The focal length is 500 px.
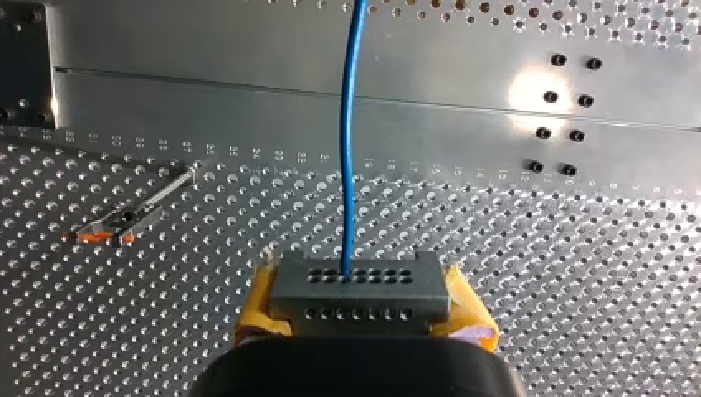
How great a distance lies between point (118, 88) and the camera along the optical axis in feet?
1.38

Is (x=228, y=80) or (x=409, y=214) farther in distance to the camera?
(x=409, y=214)

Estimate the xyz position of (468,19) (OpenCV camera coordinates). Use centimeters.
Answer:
(9.4, -15.7, 40.5)

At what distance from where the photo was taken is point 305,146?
1.428ft

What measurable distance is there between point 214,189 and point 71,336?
0.696 feet

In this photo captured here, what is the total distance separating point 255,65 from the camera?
41.4cm

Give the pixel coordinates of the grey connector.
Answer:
(359, 285)

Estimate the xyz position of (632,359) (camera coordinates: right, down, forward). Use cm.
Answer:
(28.1, 14.8, 50.3)

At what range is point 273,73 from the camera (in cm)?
41.6

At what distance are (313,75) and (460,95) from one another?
0.12 m

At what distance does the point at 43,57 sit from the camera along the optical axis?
0.41 metres

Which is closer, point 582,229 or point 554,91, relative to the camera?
point 554,91

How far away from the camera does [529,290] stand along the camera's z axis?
47.8 centimetres

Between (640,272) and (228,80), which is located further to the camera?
(640,272)

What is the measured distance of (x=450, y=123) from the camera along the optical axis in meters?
0.43

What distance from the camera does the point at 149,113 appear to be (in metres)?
0.43

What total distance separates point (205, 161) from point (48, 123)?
0.13 meters

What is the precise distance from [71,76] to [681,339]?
0.62 metres
